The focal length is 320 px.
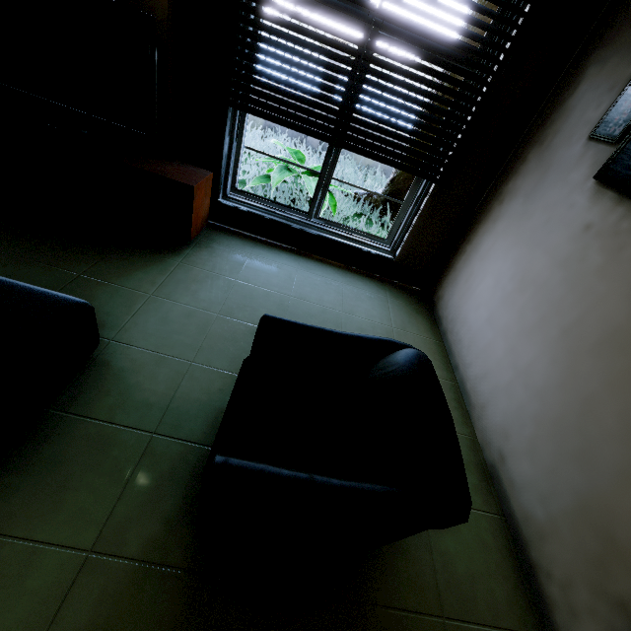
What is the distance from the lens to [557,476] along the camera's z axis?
1623 millimetres

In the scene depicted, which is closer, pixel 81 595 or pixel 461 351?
pixel 81 595

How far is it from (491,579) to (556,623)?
0.90ft

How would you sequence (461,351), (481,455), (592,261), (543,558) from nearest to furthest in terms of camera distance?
(543,558), (592,261), (481,455), (461,351)

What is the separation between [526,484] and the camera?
1774 mm

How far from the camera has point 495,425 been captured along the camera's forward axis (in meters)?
2.12

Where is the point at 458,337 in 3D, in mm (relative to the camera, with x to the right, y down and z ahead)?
(1281, 198, 2816)

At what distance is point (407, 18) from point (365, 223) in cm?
331

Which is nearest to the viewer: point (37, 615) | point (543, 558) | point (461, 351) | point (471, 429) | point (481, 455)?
point (37, 615)

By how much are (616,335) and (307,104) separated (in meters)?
2.67

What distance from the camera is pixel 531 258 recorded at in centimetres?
224

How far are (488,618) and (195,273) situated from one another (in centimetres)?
279

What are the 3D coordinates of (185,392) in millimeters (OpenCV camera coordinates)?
(-748, 447, 1821)

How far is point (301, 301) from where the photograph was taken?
284 cm

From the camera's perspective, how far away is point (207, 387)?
6.20ft

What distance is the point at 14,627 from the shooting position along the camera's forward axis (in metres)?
1.02

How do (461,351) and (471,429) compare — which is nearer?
(471,429)

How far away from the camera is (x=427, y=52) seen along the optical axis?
247cm

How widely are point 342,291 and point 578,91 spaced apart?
2310mm

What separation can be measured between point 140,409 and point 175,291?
1.04 meters

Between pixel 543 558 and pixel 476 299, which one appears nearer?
pixel 543 558

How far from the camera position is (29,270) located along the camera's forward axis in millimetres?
2148

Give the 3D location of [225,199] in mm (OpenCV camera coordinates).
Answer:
(-931, -1196, 3256)
